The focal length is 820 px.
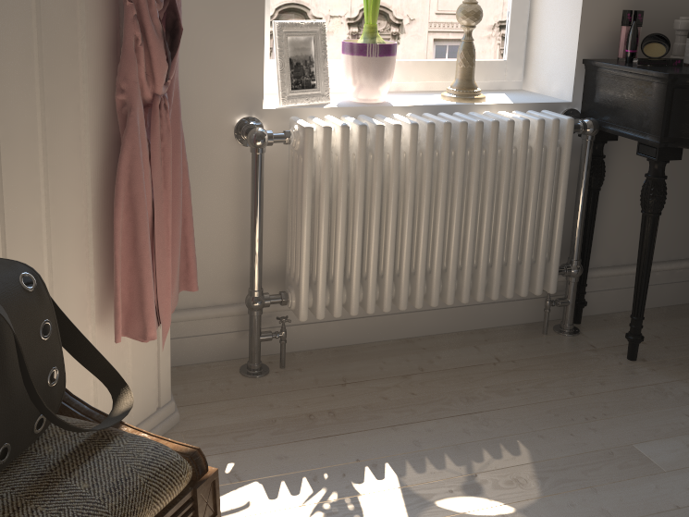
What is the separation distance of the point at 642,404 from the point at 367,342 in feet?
2.46

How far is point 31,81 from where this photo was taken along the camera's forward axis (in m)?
1.36

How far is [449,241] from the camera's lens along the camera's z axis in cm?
224

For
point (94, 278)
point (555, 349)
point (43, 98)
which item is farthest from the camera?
point (555, 349)

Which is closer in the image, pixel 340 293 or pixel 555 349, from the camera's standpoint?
pixel 340 293

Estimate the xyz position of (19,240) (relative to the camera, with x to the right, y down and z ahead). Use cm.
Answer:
(-57, -3, 141)

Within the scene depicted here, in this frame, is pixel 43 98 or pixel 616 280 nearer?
pixel 43 98

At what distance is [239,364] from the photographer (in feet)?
7.40

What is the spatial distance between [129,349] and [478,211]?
3.37 feet

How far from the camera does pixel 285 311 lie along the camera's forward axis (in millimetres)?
2297

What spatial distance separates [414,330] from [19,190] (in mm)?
1364

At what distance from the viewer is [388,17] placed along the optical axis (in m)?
2.39

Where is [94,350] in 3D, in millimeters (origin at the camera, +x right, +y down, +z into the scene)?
(-324, 119, 1069)

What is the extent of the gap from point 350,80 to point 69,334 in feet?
4.47

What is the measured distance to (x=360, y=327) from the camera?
2395 mm

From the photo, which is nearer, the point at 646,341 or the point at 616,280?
the point at 646,341

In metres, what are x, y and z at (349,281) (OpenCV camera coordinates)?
(0.01, 0.06, 2.19)

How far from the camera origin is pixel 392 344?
7.94 ft

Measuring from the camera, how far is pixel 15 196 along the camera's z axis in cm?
138

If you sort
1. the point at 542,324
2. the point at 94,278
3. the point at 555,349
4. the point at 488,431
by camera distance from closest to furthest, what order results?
the point at 94,278 → the point at 488,431 → the point at 555,349 → the point at 542,324

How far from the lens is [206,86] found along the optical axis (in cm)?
202

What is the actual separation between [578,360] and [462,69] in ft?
2.92

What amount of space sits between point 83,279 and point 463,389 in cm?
106
